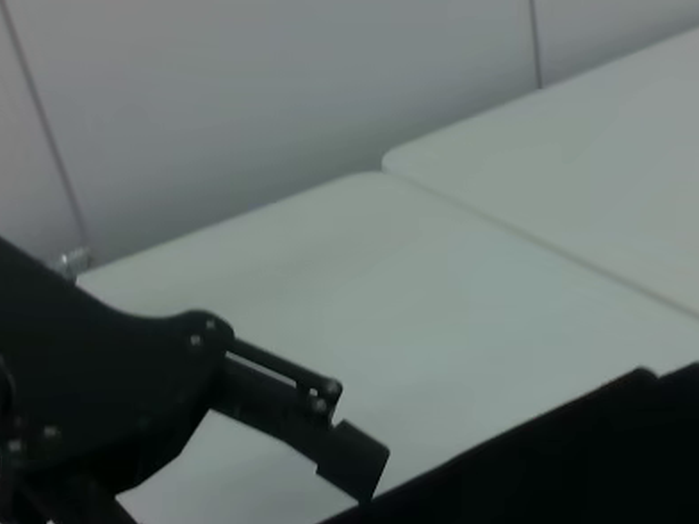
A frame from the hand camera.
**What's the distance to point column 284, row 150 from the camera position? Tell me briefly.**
Around 83.9 centimeters.

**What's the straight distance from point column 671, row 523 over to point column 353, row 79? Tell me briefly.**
About 51.6 centimeters.

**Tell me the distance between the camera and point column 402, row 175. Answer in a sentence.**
That's 79.7 centimeters.

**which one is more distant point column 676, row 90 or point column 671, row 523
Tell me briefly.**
Point column 676, row 90, by depth.

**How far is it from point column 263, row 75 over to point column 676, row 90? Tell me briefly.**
About 31.3 centimeters.

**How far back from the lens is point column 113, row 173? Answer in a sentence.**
The camera is 78.3 centimeters from point column 113, row 173.

